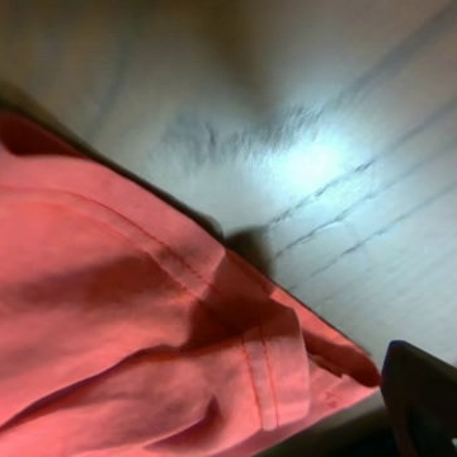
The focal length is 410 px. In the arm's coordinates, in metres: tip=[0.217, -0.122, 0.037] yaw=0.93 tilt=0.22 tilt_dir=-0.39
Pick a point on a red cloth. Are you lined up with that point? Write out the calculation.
Red cloth: at (152, 356)
Spot straight below the gripper: (168, 239)
Gap right in the picture ≈ -0.007 m
Gap up in the picture ≈ -0.055 m
Picture right, in the arm's axes = (cos(yaw), sin(yaw)) = (cos(0.93), sin(0.93)) = (0.598, 0.802)
Picture up, in the arm's axes = (-sin(yaw), cos(yaw)) = (-0.802, 0.598)
Move = gap right × picture right + gap up × picture up = -0.007 × (0.598, 0.802) + (-0.055) × (-0.802, 0.598) = (0.040, -0.039) m
Goal = tip + move = (0.217, -0.122) + (0.040, -0.039) = (0.257, -0.161) m
Length of the move = √(0.040² + (-0.039)²) = 0.056 m
Lined up (within 0.02 m)? 0.056 ≥ 0.02, so no
